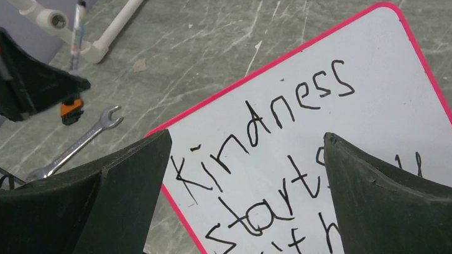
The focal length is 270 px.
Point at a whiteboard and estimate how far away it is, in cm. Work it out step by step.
Pixel: (350, 86)
Endpoints: (181, 220), (441, 92)
Apparent size = √((441 − 181)² + (220 − 92)²) = 290 px
Actual size ≈ 34.8 cm
Distance = focal length × actual size / apparent size = 270 × 34.8 / 290 = 32.4 cm
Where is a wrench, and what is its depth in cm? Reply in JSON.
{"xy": [106, 123], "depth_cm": 53.8}
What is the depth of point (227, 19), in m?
0.600
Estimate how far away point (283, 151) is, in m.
0.320
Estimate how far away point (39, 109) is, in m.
0.313
